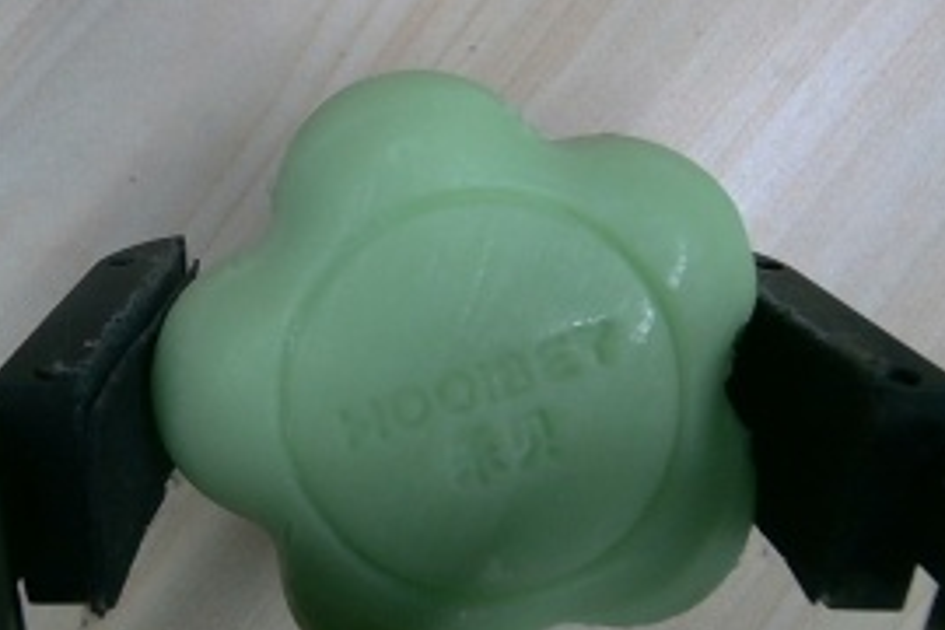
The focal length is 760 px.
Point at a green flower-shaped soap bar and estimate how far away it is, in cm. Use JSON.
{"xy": [442, 369], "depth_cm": 7.4}
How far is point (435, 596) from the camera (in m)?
0.076
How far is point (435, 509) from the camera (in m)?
0.075
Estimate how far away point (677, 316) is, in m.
0.075
